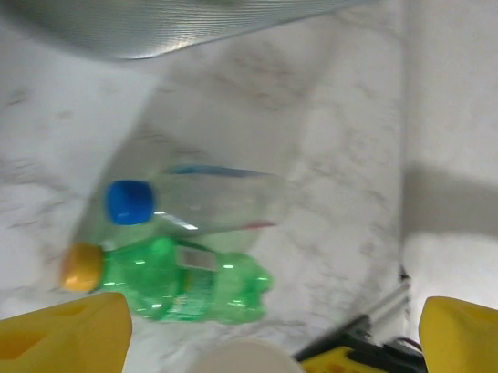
Operator: A tool is carried from the yellow cap at (81, 275) straight over to the blue-capped bottle at (202, 199). Does it head left or right in the picture?
Robot: right
Operator: Suppose the yellow cap at (81, 275) gets towed away from the green bottle at (170, 280). Which side of the yellow cap at (81, 275) is at the front, left or right?
Robot: left
Operator: Someone says the yellow cap at (81, 275) is nearer to the camera than the blue-capped bottle at (202, 199). Are they right?
Robot: yes
Operator: If a hook dragged the green bottle at (170, 280) horizontally until it lined up with the picture's centre, would it move left or right?
Robot: right
